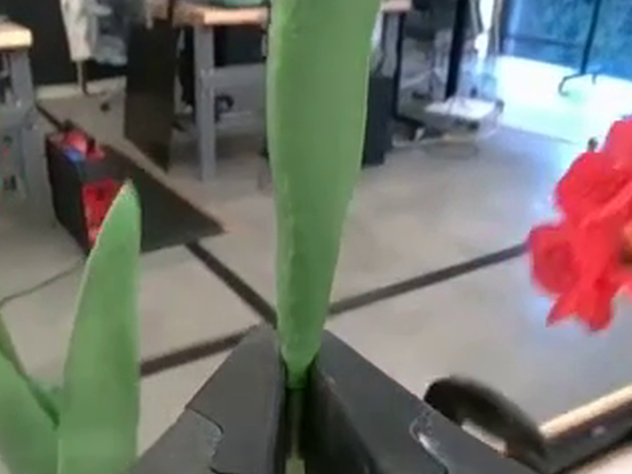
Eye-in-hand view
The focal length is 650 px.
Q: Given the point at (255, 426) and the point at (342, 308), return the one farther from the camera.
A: point at (342, 308)
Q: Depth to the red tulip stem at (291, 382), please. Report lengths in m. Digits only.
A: 0.09
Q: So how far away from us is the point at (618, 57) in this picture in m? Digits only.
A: 4.78
